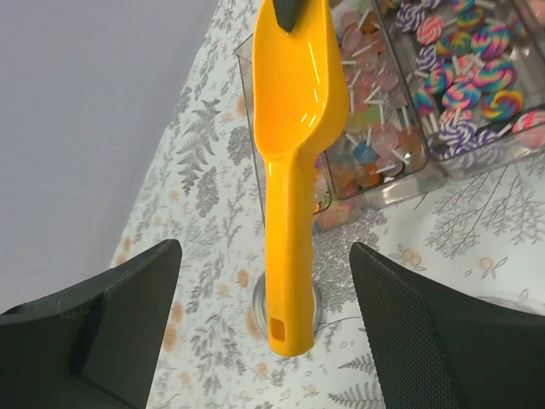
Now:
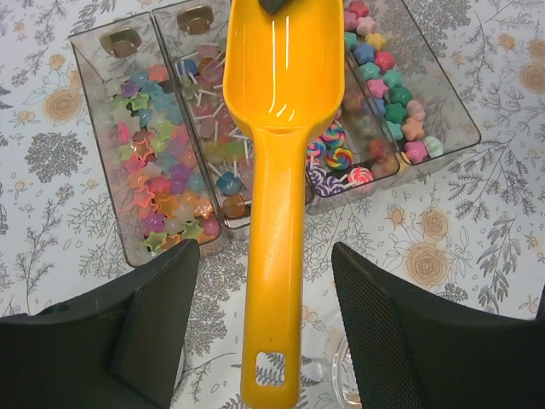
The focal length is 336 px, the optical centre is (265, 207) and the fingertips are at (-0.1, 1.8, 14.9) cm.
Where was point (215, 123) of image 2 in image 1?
[351, 93]
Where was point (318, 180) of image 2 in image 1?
[464, 138]
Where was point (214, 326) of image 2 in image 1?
[346, 290]
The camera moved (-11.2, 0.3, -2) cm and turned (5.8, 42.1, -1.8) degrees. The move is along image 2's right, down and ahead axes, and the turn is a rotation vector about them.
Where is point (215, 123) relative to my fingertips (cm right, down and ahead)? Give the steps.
In image 1: (351, 93)
Lens distortion: small
Corrected for the turn = (351, 93) rotated by (-5.8, -42.1, 1.8) degrees = (93, 122)
Disparity in x = 93 - 215 = -122 px
Pixels from centre = 93 - 265 = -172 px
Depth = (focal length · move right - pixels from centre · move ahead) / disparity = (336 · (-11.2) - (-172) · (-2)) / (-122) = (-3763.2 - 344) / (-122) = -4107.2 / (-122) = 33.7 cm
Right of the camera = (x - centre x) · depth / focal length = (215 - 265) · 33.7 / 336 = -5.0 cm
Down from the camera = (y - centre y) · depth / focal length = (123 - 207) · 33.7 / 336 = -8.4 cm
Offset = (right, down, depth) - fingertips = (-5.0, -8.4, 33.7) - (-0.1, 1.8, 14.9) = (-4.9, -10.2, 18.8) cm
Between the fingers? no
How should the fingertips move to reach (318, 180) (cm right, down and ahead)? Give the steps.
In image 1: (464, 138)
Lens distortion: small
Corrected for the turn = (464, 138) rotated by (-5.8, -42.1, 1.8) degrees = (197, 182)
Disparity in x = 197 - 318 = -121 px
Pixels from centre = 197 - 265 = -68 px
Depth = (focal length · move right - pixels from centre · move ahead) / disparity = (336 · (-11.2) - (-68) · (-2)) / (-121) = (-3763.2 - 136) / (-121) = -3899.2 / (-121) = 32.2 cm
Right of the camera = (x - centre x) · depth / focal length = (318 - 265) · 32.2 / 336 = 5.1 cm
Down from the camera = (y - centre y) · depth / focal length = (180 - 207) · 32.2 / 336 = -2.6 cm
Offset = (right, down, depth) - fingertips = (5.1, -2.6, 32.2) - (-0.1, 1.8, 14.9) = (5.2, -4.4, 17.3) cm
Between the fingers? no
